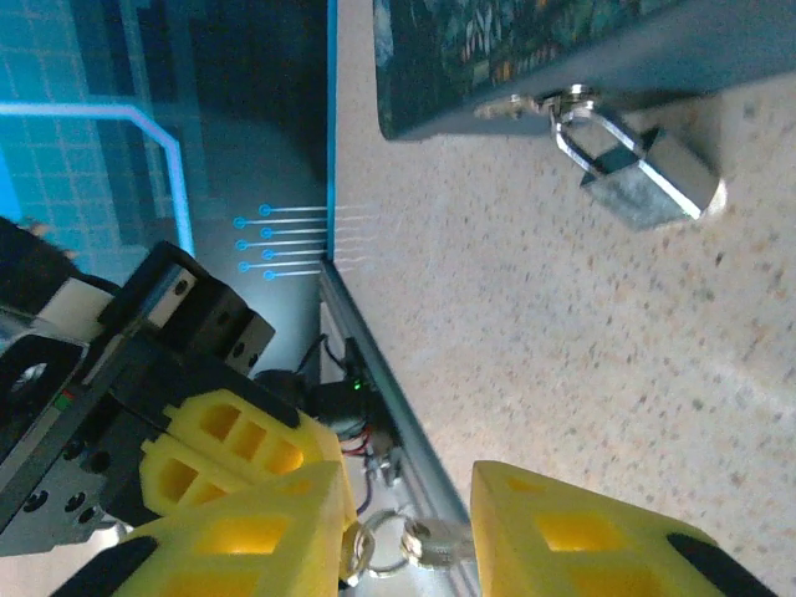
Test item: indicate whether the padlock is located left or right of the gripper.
Right, I think.
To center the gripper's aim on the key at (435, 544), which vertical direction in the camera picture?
Move down in the image.
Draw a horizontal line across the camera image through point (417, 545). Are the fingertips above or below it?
The fingertips appear above point (417, 545) in the camera image.
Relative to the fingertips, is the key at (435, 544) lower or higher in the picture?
In the picture, the key at (435, 544) appears lower than the fingertips.
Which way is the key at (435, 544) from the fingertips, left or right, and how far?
About 0.8cm right.
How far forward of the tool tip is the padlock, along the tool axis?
It's 7.3cm.
